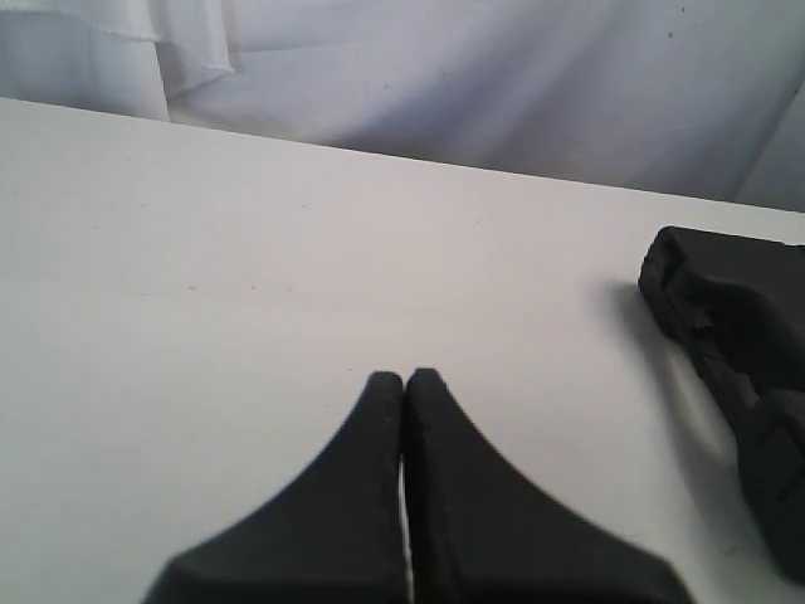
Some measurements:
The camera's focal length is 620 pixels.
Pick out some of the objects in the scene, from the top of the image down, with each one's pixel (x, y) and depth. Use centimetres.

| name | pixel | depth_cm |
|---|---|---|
| white curtain | [694, 97] | 82.6 |
| black plastic device | [735, 305] | 42.3 |

